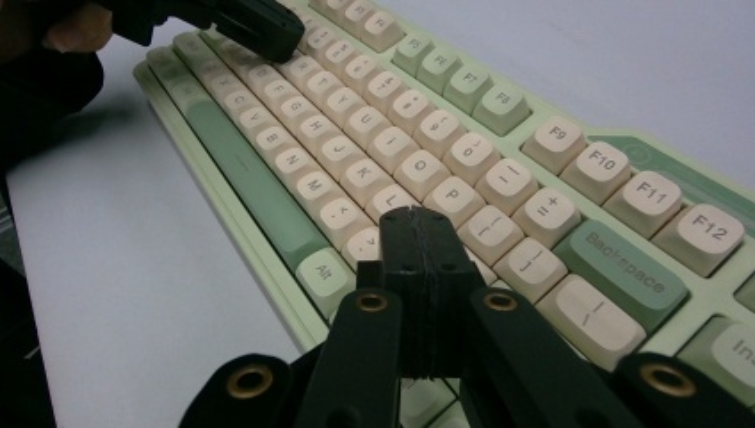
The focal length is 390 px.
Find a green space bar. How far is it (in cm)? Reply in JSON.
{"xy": [292, 232], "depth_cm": 15.2}
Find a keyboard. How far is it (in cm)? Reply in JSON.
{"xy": [344, 134], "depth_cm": 18.4}
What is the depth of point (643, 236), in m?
0.130
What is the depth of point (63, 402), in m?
0.155
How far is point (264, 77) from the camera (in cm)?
20.7
